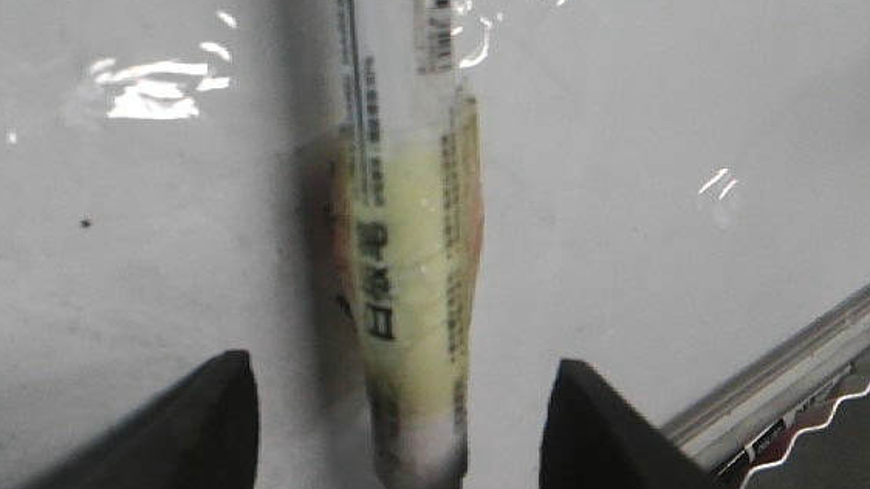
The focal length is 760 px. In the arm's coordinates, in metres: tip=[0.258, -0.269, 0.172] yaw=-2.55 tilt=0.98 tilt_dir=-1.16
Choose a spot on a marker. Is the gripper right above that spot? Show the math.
Marker: pixel (409, 242)
Going straight down, the gripper lands at: (399, 412)
Offset right in the image: about -0.007 m
Offset up in the image: about 0.013 m
Image right, in the arm's axes = (cos(yaw), sin(yaw)) = (cos(-2.55), sin(-2.55)) = (-0.830, -0.558)
Image up, in the arm's axes = (-sin(yaw), cos(yaw)) = (0.558, -0.830)
Move = offset right * image right + offset up * image up = -0.007 * (-0.830, -0.558) + 0.013 * (0.558, -0.830) = (0.013, -0.007) m
Goal = tip + move = (0.258, -0.269) + (0.013, -0.007) = (0.271, -0.276) m
Length of the move = sqrt(0.013^2 + (-0.007)^2) = 0.015 m
Lined up (within 0.02 m)? 0.015 < 0.02, so yes
